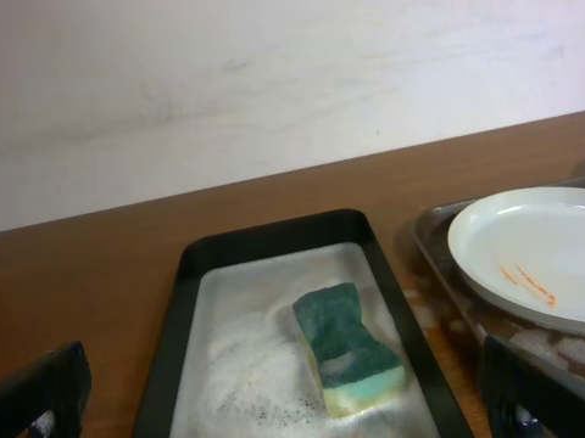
Q1. Which one is more in the foreground, the spot at 386,192 or the spot at 475,93?
A1. spot at 386,192

Q2. Depth comparison between the green sponge seen at 346,347 and the point seen at 430,237: which is farther?
A2. point seen at 430,237

Q3. Tell me the distance from the viewpoint to the spot at 283,21. In millimeters, please. Leave out the unit.
A3. 519

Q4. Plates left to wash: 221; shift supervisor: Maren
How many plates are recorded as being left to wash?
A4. There are 221 plates left to wash.

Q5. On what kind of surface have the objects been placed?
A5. The objects have been placed on a brown, wood-like tabletop.

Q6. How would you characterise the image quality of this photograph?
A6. The photograph is somewhat soft and grainy, although the main objects remain clearly recognisable.

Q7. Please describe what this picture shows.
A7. The picture shows a green sponge with a pale underside resting in a black-rimmed tray, beside another tray holding a white plate with orange marks, with dark gripper parts visible at the lower edges.

